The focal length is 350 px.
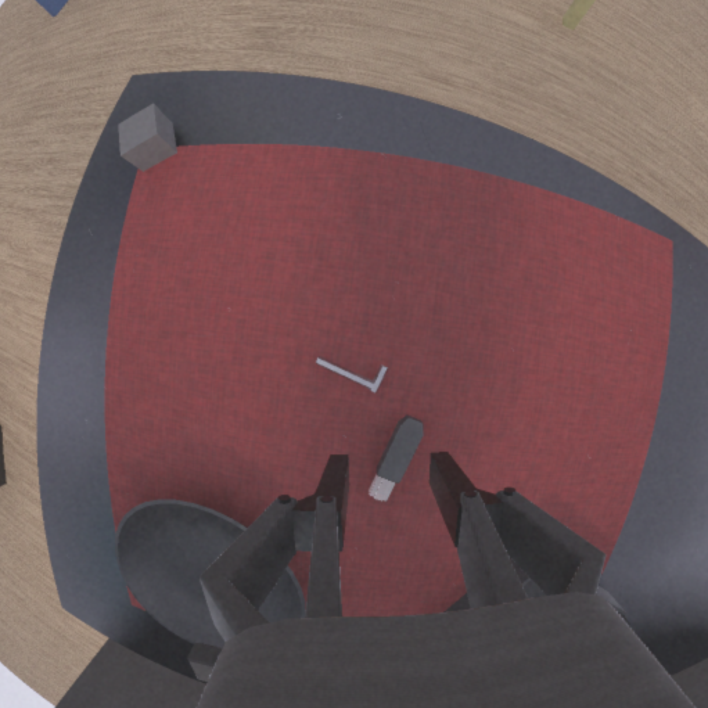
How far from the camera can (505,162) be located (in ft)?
0.647

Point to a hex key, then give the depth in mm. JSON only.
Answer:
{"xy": [355, 376], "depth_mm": 204}

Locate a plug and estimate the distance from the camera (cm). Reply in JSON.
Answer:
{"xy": [396, 456], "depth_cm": 19.9}

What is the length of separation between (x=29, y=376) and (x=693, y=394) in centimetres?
187.6

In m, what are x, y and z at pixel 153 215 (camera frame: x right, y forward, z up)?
(-0.139, 0.205, 0.095)

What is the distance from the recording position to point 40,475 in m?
0.223

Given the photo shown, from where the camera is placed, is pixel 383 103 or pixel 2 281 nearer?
pixel 383 103

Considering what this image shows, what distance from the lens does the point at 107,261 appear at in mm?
209

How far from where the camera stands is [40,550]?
1127 millimetres

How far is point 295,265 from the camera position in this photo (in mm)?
205

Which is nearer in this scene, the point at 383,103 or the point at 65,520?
the point at 383,103

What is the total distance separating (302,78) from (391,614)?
1.319 ft

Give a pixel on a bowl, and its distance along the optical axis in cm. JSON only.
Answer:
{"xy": [175, 563], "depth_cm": 21.8}

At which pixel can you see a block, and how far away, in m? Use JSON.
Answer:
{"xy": [147, 137], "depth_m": 0.172}

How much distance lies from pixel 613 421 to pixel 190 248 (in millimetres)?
317

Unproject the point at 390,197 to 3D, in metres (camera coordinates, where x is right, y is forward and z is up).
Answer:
(0.022, 0.201, 0.096)

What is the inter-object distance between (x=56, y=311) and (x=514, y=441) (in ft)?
1.165

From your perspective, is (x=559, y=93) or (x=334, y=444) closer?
(x=334, y=444)

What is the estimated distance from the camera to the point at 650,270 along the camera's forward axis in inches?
7.79

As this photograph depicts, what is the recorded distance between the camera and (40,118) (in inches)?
38.51

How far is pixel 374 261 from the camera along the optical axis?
20.4 centimetres
